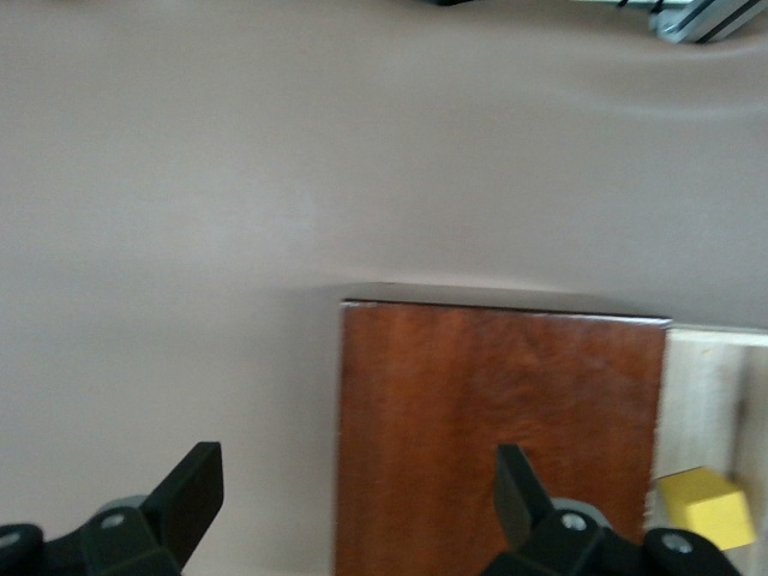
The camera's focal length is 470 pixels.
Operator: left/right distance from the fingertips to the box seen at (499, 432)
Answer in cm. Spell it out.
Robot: right by ten centimetres
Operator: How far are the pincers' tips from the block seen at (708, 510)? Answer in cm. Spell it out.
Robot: forty-two centimetres
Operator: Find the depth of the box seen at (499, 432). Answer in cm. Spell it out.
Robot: thirty-eight centimetres
